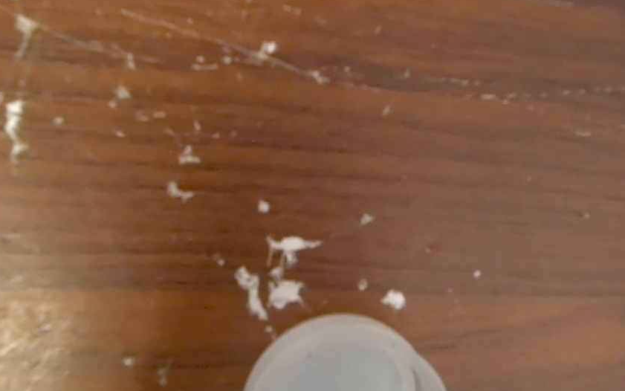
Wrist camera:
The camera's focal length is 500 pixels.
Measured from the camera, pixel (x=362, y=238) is 0.11 m away.
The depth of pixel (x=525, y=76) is 0.11 m.
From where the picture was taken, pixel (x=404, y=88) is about 0.10 m away.
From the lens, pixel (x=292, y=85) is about 0.10 m away.
